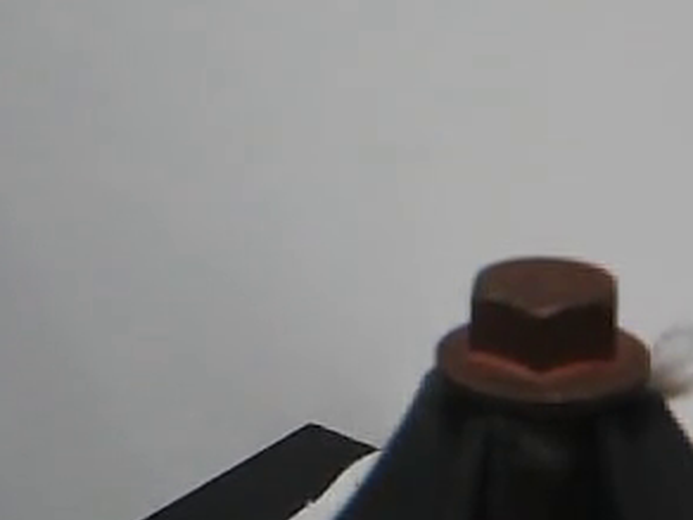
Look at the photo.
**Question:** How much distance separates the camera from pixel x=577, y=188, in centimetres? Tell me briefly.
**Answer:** The depth is 68.6 cm.

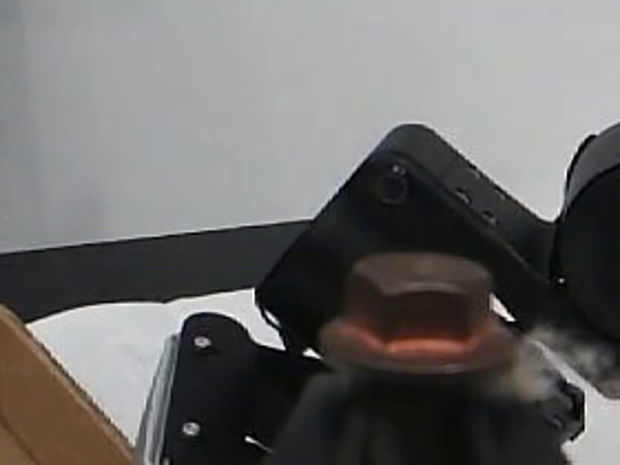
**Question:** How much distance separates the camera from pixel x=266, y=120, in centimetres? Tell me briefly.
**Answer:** The depth is 104.2 cm.

